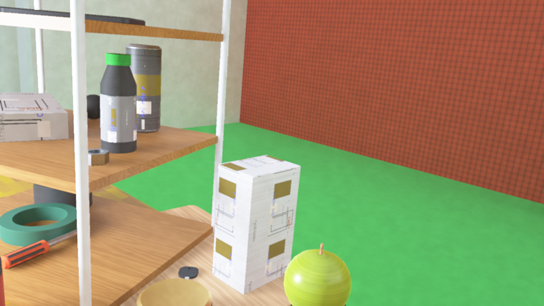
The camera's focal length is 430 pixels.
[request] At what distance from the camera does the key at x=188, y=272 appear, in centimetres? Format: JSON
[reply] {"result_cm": 60.1}
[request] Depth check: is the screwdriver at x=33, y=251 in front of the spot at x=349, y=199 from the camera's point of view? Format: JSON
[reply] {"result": true}
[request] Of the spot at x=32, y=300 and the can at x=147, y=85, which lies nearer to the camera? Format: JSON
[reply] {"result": "spot at x=32, y=300"}
